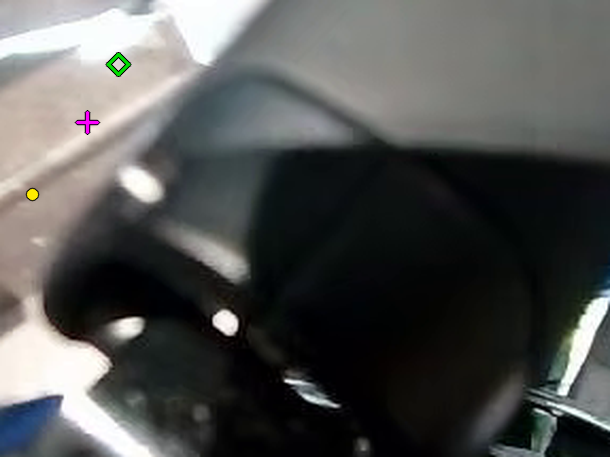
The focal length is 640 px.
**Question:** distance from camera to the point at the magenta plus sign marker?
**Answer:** roughly 71.1 cm

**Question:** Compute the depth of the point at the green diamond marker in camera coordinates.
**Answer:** roughly 76.0 cm

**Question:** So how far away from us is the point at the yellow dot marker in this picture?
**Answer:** roughly 68.4 cm

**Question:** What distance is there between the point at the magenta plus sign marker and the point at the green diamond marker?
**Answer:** roughly 9.0 cm

